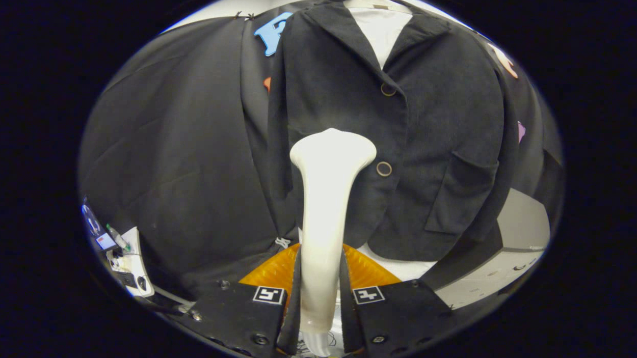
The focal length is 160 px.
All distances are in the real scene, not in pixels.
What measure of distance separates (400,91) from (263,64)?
2.855 ft

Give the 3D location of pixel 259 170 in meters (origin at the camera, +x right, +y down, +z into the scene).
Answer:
(-0.377, -0.063, 0.995)

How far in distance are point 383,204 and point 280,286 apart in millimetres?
195

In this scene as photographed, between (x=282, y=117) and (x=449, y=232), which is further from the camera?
(x=282, y=117)

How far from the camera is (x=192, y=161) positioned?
2.041 feet

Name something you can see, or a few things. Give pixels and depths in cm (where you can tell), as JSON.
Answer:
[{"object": "hanger", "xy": [372, 1]}, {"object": "steamer", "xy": [326, 208], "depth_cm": 12.5}, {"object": "jacket", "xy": [425, 121], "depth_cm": 15.9}, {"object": "white shirt", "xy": [380, 27]}]

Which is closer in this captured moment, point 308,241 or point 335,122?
point 308,241

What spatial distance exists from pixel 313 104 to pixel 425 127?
0.537 ft

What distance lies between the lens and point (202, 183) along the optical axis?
2.302ft

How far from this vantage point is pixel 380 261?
27.4cm

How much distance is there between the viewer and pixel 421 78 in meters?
0.132

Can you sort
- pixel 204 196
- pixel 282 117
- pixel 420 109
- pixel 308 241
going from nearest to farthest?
pixel 308 241 → pixel 420 109 → pixel 282 117 → pixel 204 196

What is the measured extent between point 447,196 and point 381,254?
0.567ft

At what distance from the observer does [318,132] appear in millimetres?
239

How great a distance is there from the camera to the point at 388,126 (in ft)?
0.617

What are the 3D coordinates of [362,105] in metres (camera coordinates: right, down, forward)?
(0.058, -0.113, 0.193)

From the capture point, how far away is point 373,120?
0.195m

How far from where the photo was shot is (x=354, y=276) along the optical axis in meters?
0.085
